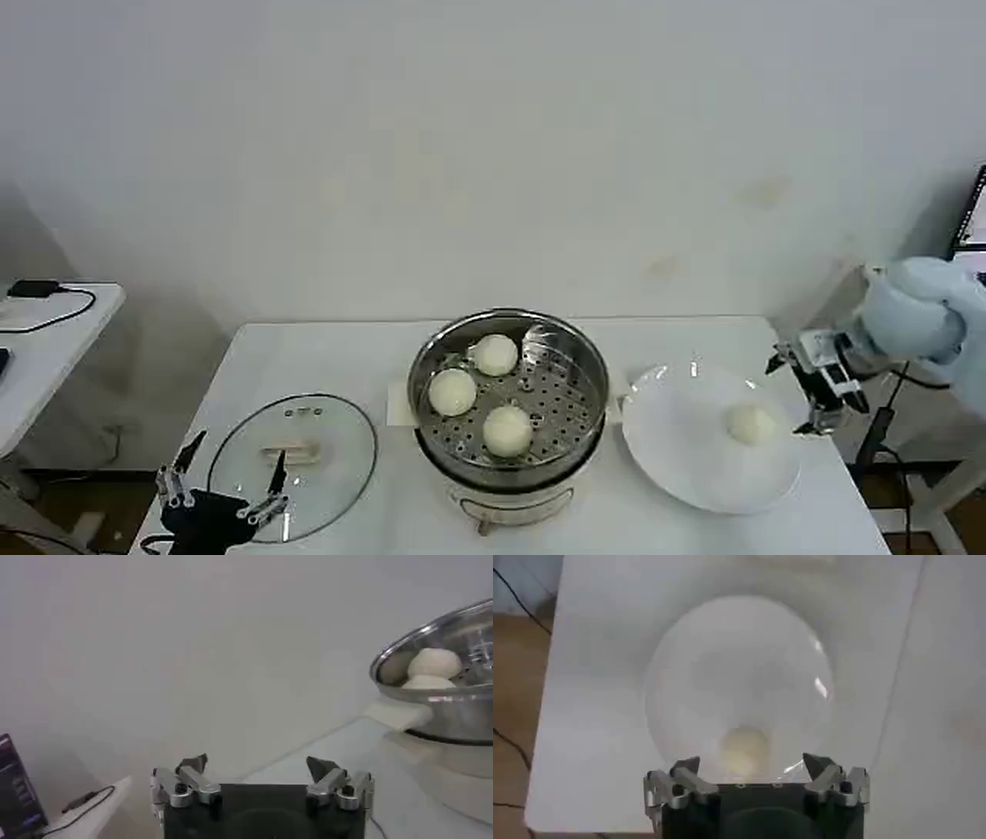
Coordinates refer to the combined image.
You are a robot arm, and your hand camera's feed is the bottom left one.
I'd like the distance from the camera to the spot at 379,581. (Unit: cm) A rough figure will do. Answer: 62 cm.
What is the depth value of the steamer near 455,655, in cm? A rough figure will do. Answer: 41 cm.
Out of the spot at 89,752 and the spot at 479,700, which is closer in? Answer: The spot at 479,700.
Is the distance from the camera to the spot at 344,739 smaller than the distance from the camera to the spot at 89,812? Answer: No.
